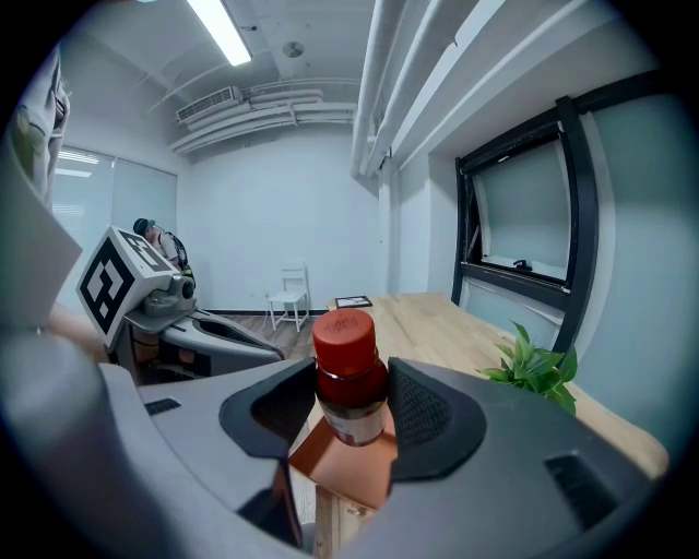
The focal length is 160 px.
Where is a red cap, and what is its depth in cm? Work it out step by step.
Pixel: (343, 334)
Edges: (314, 345), (375, 339)
Apparent size = sqrt((375 - 314)^2 + (345 - 339)^2) = 61 px
Real size ≈ 2.8 cm
Depth = focal length * real size / apparent size = 160 * 2.8 / 61 = 7.3 cm
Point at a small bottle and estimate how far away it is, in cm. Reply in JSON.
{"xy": [351, 376], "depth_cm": 7.3}
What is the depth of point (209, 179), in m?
1.91
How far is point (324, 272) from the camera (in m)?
2.33
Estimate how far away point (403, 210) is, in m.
1.72
